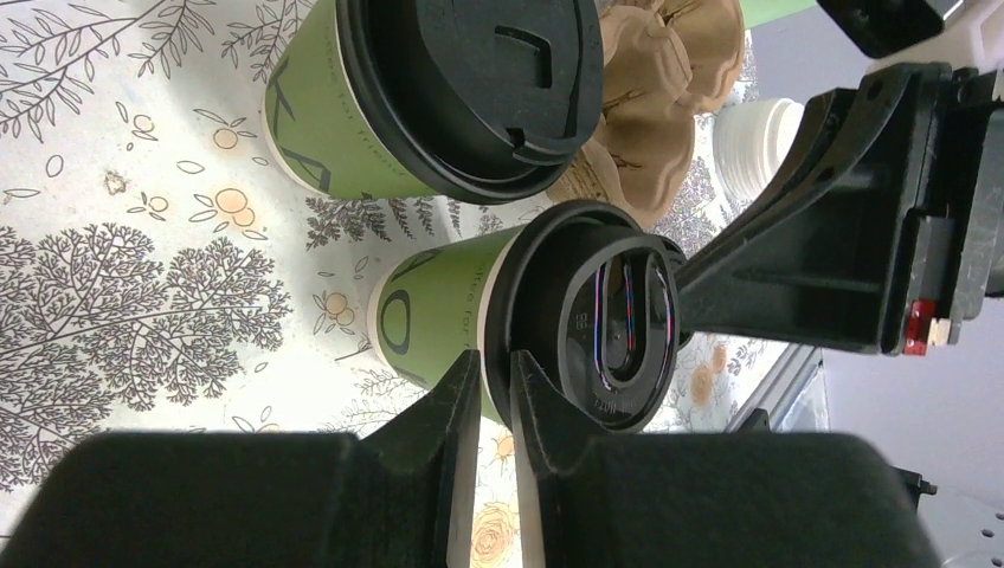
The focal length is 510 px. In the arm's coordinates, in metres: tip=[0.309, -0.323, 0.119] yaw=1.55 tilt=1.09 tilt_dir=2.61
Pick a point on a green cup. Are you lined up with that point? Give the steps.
Green cup: at (433, 95)
Where the gripper would land, going straight down: (334, 333)
Error right in the picture ≈ -0.031 m, ignoring height (the point only appears right of the landing spot because of the viewpoint)
Error up in the picture ≈ 0.064 m
Picture right, in the arm's axes = (cos(yaw), sin(yaw)) = (cos(1.55), sin(1.55)) = (0.021, 1.000)
Picture up, in the arm's axes = (-sin(yaw), cos(yaw)) = (-1.000, 0.021)
Move = error right · picture right + error up · picture up = -0.031 · (0.021, 1.000) + 0.064 · (-1.000, 0.021) = (-0.065, -0.030) m
Goal = tip + move = (0.309, -0.323) + (-0.065, -0.030) = (0.244, -0.353) m
Distance to move = √((-0.065)² + (-0.030)²) = 0.072 m
Lined up (within 0.02 m)? 0.072 ≥ 0.02, so no
